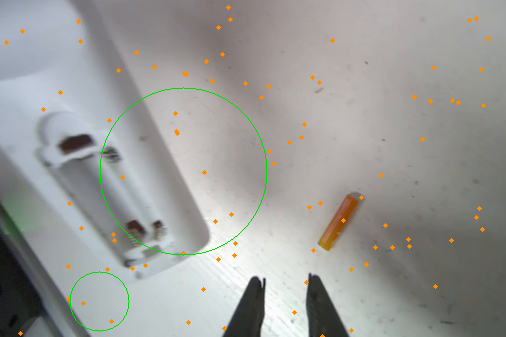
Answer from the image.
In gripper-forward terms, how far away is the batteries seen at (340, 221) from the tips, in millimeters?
76mm or so.
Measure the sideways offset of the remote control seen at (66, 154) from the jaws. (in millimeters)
For the remote control seen at (66, 154): 82mm left.
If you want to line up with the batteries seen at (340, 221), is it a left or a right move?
Pretty sure it's right.
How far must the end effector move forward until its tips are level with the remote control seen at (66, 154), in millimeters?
17mm along the approach axis.
